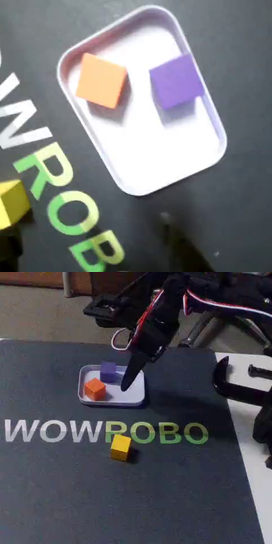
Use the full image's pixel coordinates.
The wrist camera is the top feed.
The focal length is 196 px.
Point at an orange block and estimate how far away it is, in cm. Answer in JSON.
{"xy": [101, 81], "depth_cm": 10.7}
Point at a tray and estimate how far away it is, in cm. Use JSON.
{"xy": [157, 149], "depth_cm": 14.0}
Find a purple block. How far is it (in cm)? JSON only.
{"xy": [177, 81], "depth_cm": 10.4}
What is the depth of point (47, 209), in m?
0.15
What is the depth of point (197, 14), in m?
0.12
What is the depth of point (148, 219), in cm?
15.7
